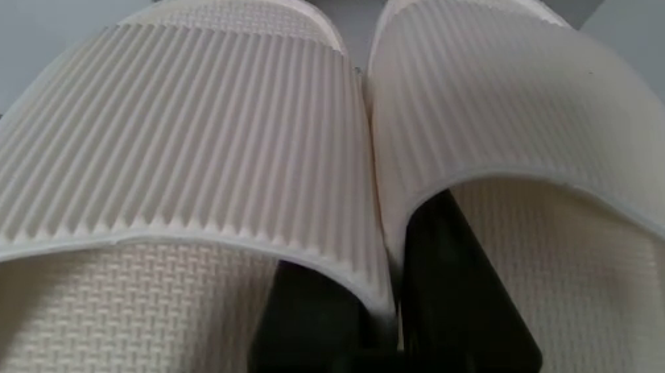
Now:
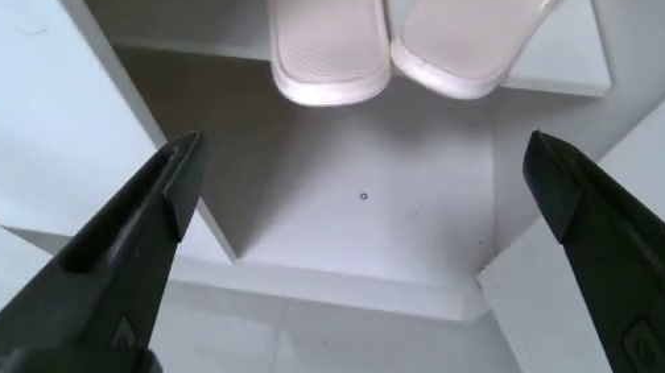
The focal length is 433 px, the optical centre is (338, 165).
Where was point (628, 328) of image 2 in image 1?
on the gripper
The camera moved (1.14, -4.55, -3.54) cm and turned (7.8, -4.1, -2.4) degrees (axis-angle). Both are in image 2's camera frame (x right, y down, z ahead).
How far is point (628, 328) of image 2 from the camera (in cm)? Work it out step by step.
In image 1: it moves with the camera, so can't triangulate
Depth by eye: about 8.6 cm
